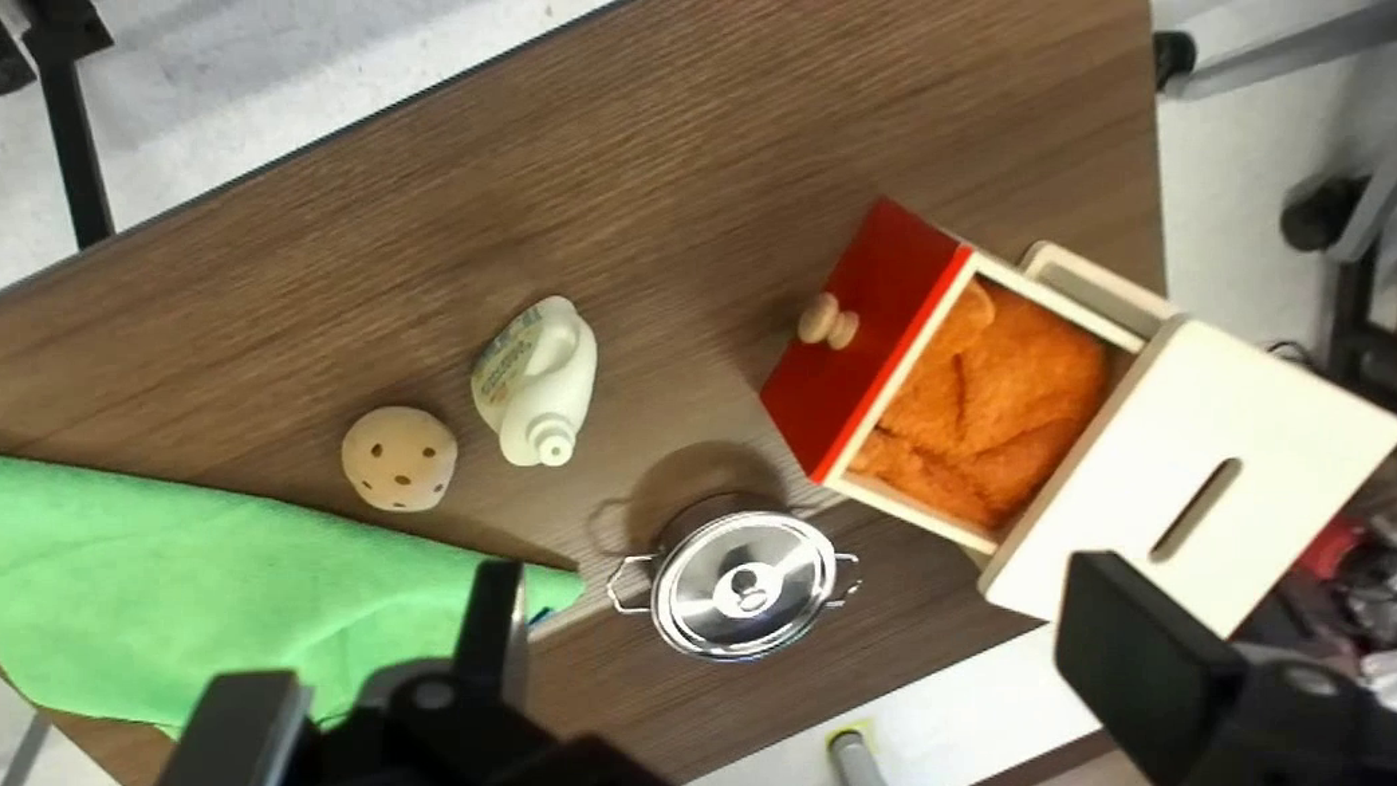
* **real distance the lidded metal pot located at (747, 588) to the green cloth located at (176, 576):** 11.2 in
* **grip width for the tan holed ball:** 2.0 in
